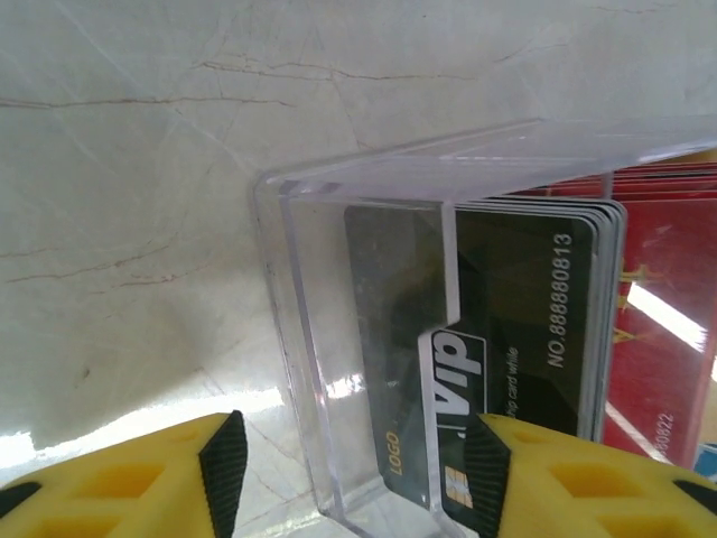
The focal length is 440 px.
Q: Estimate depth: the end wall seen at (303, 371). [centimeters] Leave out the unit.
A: 12.0
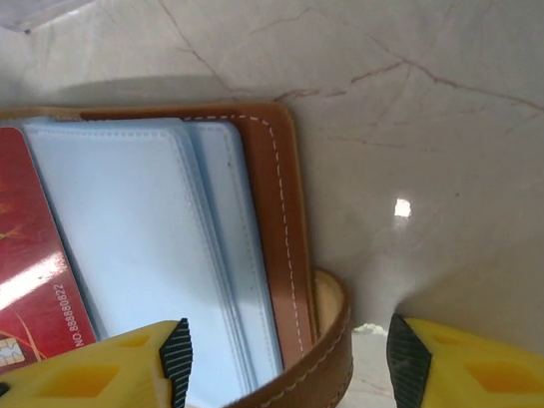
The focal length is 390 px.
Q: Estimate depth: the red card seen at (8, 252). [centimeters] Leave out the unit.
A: 12.3
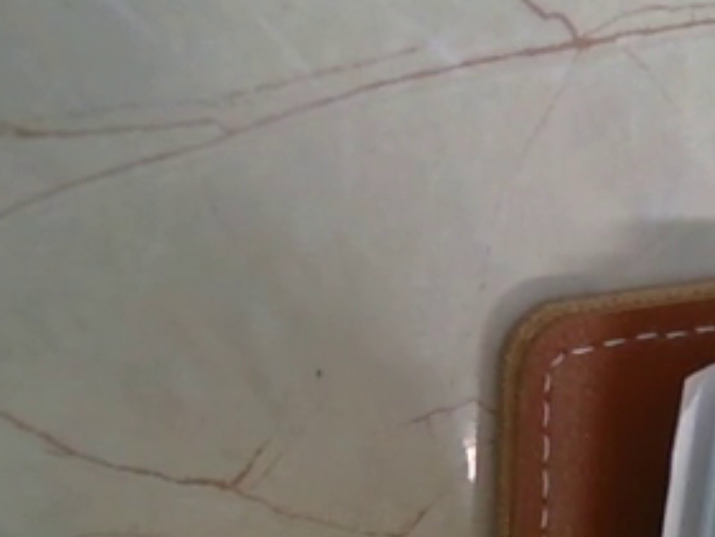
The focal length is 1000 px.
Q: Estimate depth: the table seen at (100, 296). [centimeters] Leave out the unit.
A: 6.5
